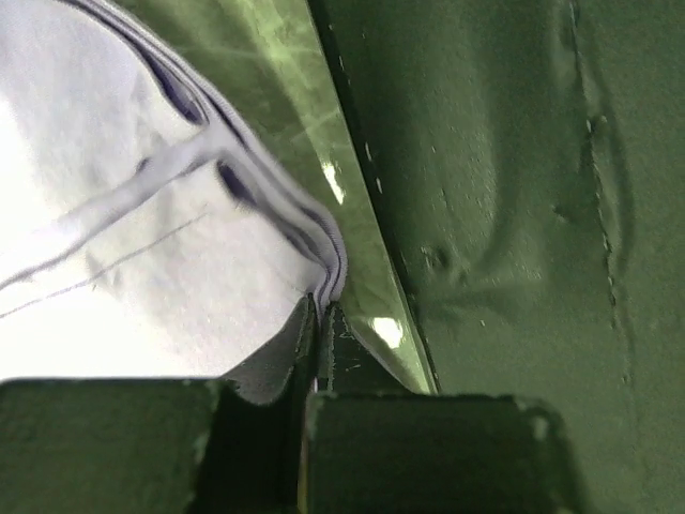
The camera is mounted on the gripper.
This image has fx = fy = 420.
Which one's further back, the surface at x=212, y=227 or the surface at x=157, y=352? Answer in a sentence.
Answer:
I think the surface at x=157, y=352.
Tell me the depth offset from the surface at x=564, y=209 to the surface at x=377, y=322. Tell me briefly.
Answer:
About 3.1 centimeters further away.
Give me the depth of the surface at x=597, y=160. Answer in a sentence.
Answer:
It's 11.5 centimeters away.
